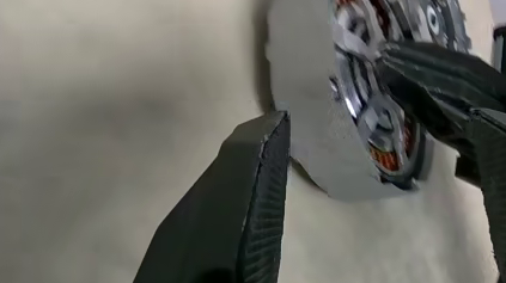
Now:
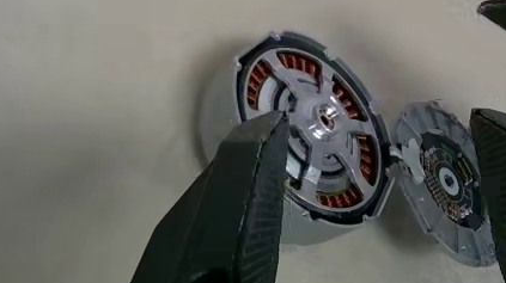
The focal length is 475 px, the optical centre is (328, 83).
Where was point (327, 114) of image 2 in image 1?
moved
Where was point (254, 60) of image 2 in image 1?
moved
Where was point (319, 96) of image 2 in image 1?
moved
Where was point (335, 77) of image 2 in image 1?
moved
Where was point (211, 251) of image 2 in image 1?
on the gripper
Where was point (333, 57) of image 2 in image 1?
moved
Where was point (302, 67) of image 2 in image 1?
moved
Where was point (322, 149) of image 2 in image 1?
moved
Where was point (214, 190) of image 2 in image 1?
on the gripper
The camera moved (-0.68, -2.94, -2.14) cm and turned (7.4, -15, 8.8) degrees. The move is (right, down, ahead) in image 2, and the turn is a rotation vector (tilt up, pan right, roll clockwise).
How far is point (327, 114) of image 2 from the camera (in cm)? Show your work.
Same point in image 1: it moved, so can't triangulate
Depth ≈ 18.6 cm
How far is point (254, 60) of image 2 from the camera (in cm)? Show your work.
Same point in image 1: it moved, so can't triangulate
Depth ≈ 17.0 cm
